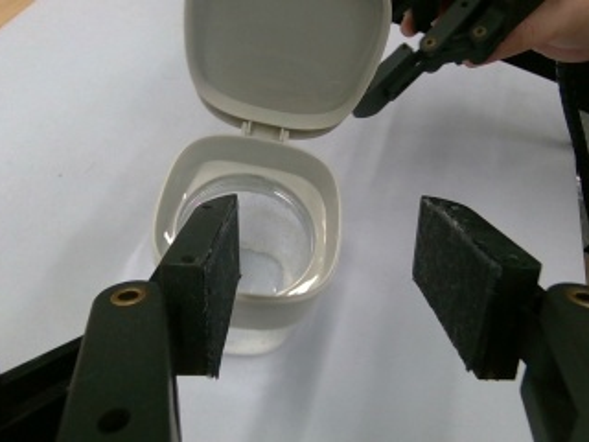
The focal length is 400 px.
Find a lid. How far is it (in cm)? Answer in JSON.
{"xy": [284, 54], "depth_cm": 15.9}
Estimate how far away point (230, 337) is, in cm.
23.4
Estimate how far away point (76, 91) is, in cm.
30.3
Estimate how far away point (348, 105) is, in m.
0.172
